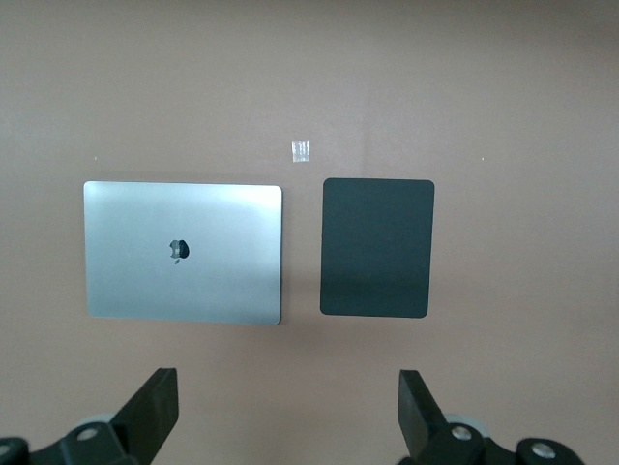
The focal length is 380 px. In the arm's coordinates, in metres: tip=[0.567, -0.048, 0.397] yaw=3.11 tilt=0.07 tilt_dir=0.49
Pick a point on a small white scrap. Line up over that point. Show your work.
Small white scrap: at (300, 147)
Spot straight below the gripper: (322, 245)
Error right in the picture ~ -0.031 m
Error up in the picture ~ 0.143 m
Picture right, in the arm's axes = (cos(yaw), sin(yaw)) = (cos(3.11), sin(3.11)) = (-1.000, 0.032)
Picture up, in the arm's axes = (-sin(yaw), cos(yaw)) = (-0.032, -1.000)
Move = error right * picture right + error up * picture up = -0.031 * (-1.000, 0.032) + 0.143 * (-0.032, -1.000) = (0.026, -0.144) m
Goal = tip + move = (0.567, -0.048) + (0.026, -0.144) = (0.593, -0.192) m
Length of the move = sqrt(0.026**2 + (-0.144)**2) = 0.146 m
Lined up to begin with (within 0.02 m)? 0.146 >= 0.02, so no
